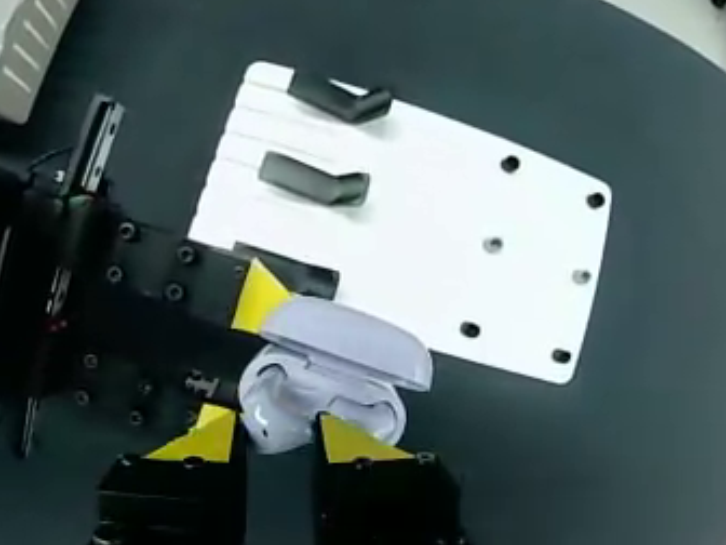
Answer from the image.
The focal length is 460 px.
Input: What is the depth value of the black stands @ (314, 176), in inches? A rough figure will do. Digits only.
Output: 11
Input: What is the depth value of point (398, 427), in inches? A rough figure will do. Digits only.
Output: 5
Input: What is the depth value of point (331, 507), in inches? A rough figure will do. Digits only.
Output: 4
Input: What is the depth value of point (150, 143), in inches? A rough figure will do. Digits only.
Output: 12
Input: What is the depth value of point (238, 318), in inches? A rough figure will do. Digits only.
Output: 5
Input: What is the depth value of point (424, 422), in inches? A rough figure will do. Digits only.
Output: 12
